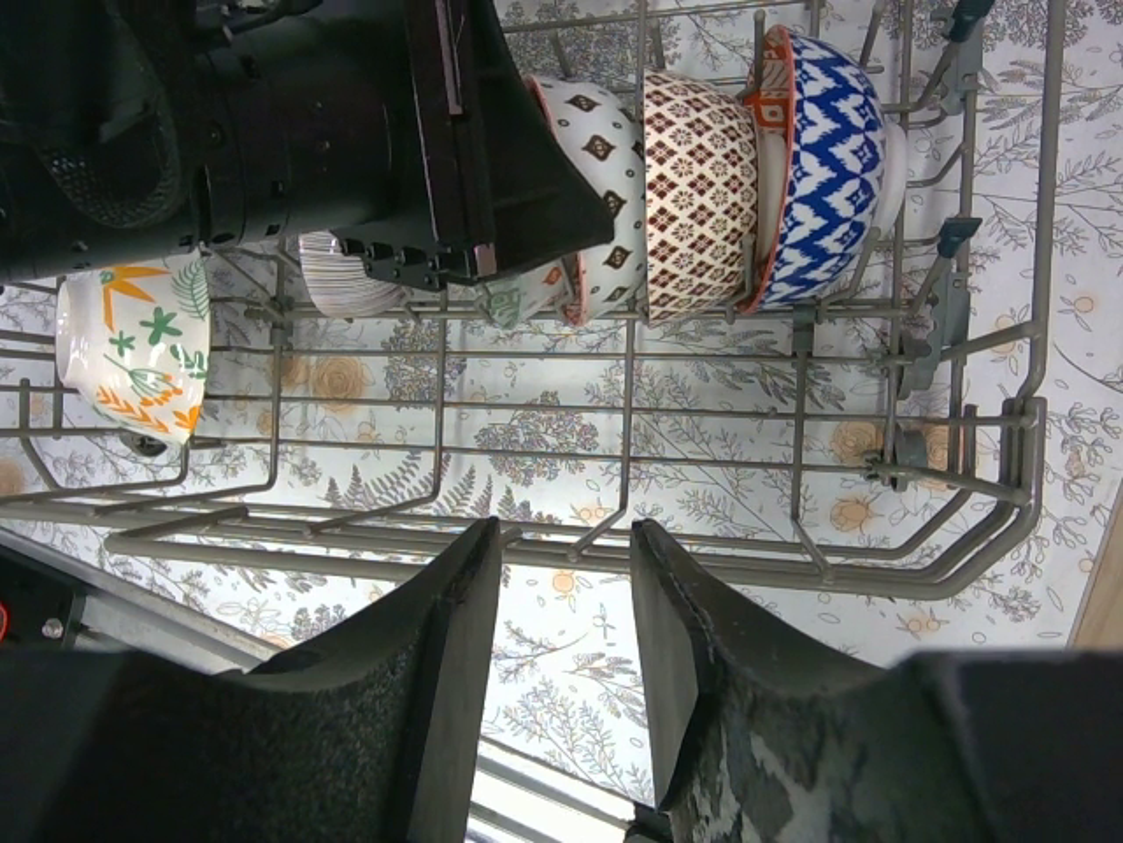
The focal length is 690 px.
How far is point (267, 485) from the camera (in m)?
0.405
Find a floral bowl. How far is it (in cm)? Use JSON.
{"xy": [130, 324], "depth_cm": 34.1}
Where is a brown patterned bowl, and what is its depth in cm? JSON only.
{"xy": [699, 132], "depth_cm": 26.8}
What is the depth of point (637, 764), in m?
0.402
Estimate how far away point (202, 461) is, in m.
0.472
